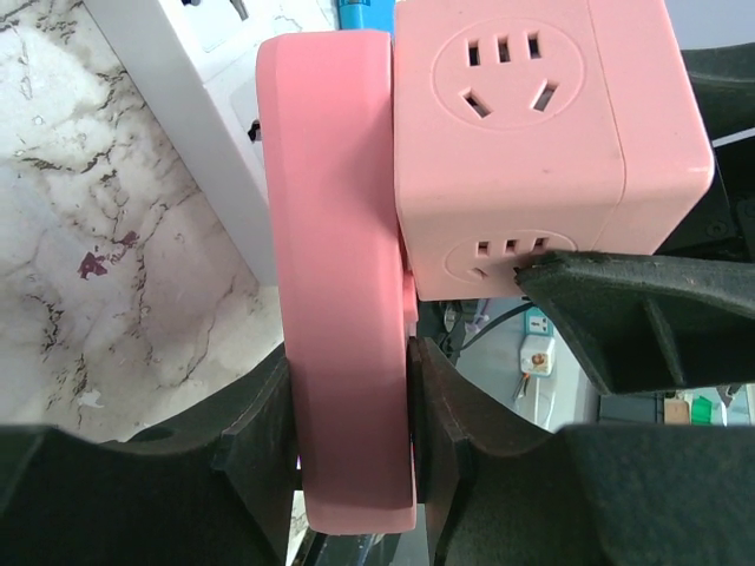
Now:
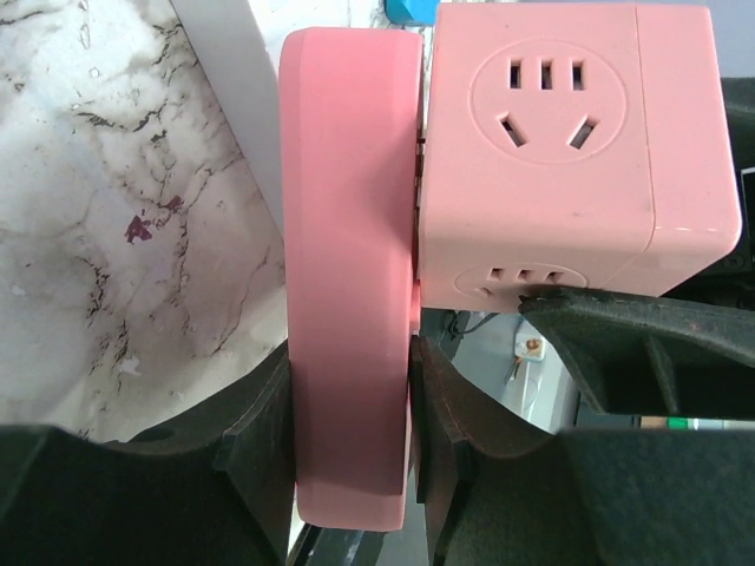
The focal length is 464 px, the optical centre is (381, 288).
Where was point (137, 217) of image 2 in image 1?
[90, 253]
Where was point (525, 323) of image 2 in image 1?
[529, 336]
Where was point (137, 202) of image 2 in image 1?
[89, 239]
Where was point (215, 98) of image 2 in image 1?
[166, 137]
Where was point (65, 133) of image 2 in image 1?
[10, 178]
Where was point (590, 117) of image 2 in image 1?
moved
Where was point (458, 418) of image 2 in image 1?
on the gripper
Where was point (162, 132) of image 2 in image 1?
[112, 172]
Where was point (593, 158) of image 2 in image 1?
moved
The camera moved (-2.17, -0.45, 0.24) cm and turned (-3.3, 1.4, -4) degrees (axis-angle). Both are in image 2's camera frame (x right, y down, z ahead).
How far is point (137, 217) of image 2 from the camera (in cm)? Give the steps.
Same point in image 1: (90, 253)
Lens distortion: small
Without the rotation = (90, 253) rotated by (3.3, -1.4, 4) degrees = (76, 204)
Shift in x = 76 - 137 = -61 px
Pixels from centre = 76 - 381 = -305 px
Depth = (focal length × move right - pixels from centre × move ahead) / shift = (464 × (-2.17) - (-305) × 0.24) / (-61) = (-1006.88 - (-73.2)) / (-61) = -933.68 / (-61) = 15.3 cm
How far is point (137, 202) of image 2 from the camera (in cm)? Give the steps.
Same point in image 1: (89, 239)
Lens distortion: small
Without the rotation = (89, 239) rotated by (3.3, -1.4, 4) degrees = (75, 190)
Shift in x = 75 - 137 = -62 px
Pixels from centre = 75 - 381 = -306 px
Depth = (focal length × move right - pixels from centre × move ahead) / shift = (464 × (-2.17) - (-306) × 0.24) / (-62) = (-1006.88 - (-73.44)) / (-62) = -933.44 / (-62) = 15.1 cm
